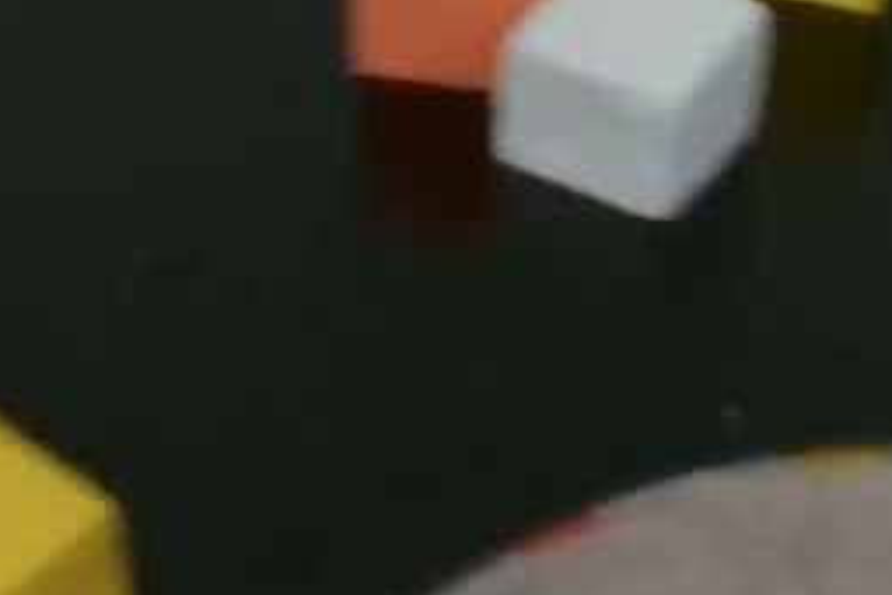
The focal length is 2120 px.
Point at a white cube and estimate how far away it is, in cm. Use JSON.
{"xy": [631, 78], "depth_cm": 34.8}
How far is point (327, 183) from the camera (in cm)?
36.3
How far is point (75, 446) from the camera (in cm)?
30.8
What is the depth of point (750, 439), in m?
0.313
